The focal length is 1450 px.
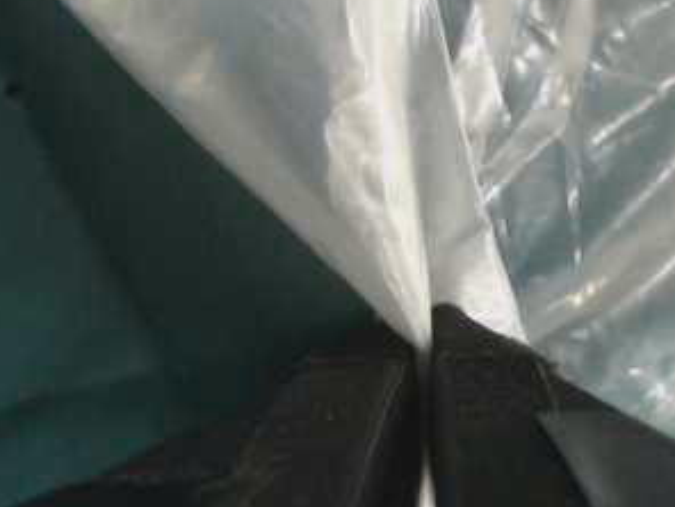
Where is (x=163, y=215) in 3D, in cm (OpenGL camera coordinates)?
(-1.7, 0.4, -14.5)

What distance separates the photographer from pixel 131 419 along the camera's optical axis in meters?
0.13

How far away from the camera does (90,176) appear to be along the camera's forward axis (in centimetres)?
13.4

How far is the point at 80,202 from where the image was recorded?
0.410ft

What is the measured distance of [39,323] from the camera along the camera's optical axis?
0.12 meters

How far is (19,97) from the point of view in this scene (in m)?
0.13

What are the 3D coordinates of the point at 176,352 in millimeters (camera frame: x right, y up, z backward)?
(-15, -10, -141)

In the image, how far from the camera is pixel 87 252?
4.82 inches

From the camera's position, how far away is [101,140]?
5.62 inches

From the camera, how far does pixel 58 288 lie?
0.398 ft

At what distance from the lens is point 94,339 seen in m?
0.12
